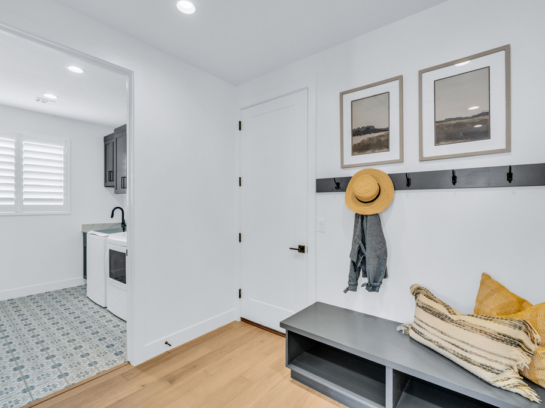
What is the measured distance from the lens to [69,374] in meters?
2.03

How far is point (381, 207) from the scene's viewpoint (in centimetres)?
189

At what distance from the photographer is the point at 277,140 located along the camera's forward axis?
2.60 m

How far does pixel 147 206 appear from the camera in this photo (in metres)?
2.23

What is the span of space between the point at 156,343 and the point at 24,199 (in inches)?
117

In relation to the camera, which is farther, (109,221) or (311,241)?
(109,221)

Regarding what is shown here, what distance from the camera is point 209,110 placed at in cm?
270

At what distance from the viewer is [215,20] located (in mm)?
1925

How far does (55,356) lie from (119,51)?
242 cm

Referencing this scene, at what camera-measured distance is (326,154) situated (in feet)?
7.45

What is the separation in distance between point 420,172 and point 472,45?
31.1 inches

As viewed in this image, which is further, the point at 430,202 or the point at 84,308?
the point at 84,308

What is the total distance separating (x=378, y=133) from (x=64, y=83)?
3.11m

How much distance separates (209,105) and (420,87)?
183 centimetres

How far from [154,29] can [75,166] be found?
3.03 m

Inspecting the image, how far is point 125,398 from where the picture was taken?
69.6 inches

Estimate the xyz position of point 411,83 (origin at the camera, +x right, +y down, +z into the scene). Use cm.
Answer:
(93, -80, 185)

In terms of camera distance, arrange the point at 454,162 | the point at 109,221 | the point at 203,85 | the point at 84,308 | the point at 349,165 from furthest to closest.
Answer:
the point at 109,221 → the point at 84,308 → the point at 203,85 → the point at 349,165 → the point at 454,162

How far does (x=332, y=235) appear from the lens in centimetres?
223

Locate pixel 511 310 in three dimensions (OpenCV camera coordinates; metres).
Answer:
(1.22, 0.54, 1.40)

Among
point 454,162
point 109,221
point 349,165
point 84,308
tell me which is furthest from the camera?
point 109,221

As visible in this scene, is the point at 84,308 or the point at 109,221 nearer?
the point at 84,308

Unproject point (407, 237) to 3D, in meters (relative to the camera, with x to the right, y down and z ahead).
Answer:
(0.91, 0.22, 1.86)
